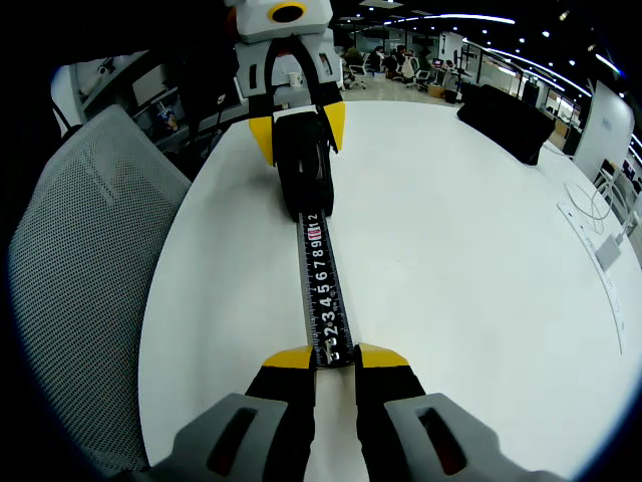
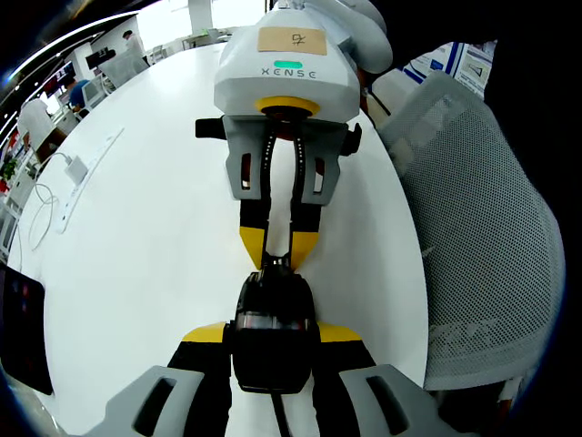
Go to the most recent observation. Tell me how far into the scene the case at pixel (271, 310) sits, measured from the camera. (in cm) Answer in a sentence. From where the picture was taken, the case at pixel (271, 310) is about 8.7 cm away.
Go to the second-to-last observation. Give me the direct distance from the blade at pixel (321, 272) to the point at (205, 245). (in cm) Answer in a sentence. The distance from the blade at pixel (321, 272) to the point at (205, 245) is 12.7 cm.
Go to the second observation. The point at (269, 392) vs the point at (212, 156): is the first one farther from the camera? No.
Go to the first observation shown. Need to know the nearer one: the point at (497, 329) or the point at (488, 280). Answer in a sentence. Of the point at (497, 329) and the point at (488, 280), the camera is closer to the point at (497, 329).
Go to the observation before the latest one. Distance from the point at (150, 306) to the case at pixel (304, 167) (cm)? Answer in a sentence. distance from the case at pixel (304, 167) to the point at (150, 306) is roughly 19.6 cm
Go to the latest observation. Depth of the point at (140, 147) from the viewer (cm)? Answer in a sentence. The estimated depth of the point at (140, 147) from the camera is 27.5 cm.
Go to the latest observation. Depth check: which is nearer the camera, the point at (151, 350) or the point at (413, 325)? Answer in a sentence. Weighing the point at (151, 350) against the point at (413, 325) for camera distance, the nearer is the point at (151, 350).
